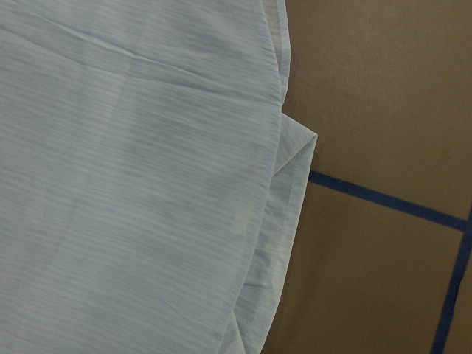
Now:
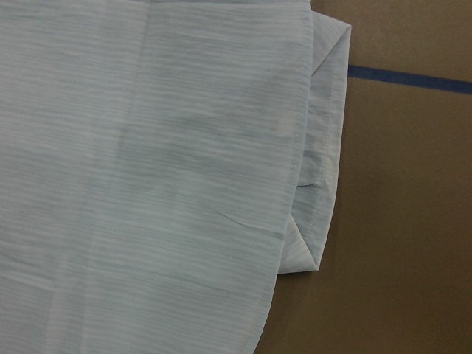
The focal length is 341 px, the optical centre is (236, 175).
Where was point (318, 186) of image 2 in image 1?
[264, 287]
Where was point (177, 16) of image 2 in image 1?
[150, 94]
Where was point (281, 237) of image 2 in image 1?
[219, 337]
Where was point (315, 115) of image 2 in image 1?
[271, 216]
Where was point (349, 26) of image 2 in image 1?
[316, 135]
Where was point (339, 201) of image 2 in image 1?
[282, 305]
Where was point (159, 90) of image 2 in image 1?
[121, 165]
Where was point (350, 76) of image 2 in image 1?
[311, 181]
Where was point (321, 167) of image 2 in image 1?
[270, 269]
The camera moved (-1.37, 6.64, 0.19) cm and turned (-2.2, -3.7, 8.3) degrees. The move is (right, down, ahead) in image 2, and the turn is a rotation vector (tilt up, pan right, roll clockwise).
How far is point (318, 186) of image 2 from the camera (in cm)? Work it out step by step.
Match in image 1: (264, 287)
Lens distortion: small
With the camera's turn undone = (264, 287) rotated by (2.2, 3.7, -8.3) degrees = (301, 267)
Parallax in y = 267 - 186 = 81 px
Pixels from centre = 267 - 175 = 92 px
Depth = (focal length * move down - pixels from centre * move ahead) / parallax = (341 * 6.64 - 92 * 0.19) / 81 = (2264.24 - 17.48) / 81 = 2246.76 / 81 = 27.7 cm
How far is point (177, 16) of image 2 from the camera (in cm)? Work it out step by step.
Match in image 1: (150, 94)
Lens distortion: small
With the camera's turn undone = (150, 94) rotated by (2.2, 3.7, -8.3) degrees = (161, 93)
Parallax in y = 93 - 16 = 77 px
Pixels from centre = 93 - 175 = -82 px
Depth = (focal length * move down - pixels from centre * move ahead) / parallax = (341 * 6.64 - (-82) * 0.19) / 77 = (2264.24 - (-15.58)) / 77 = 2279.82 / 77 = 29.6 cm
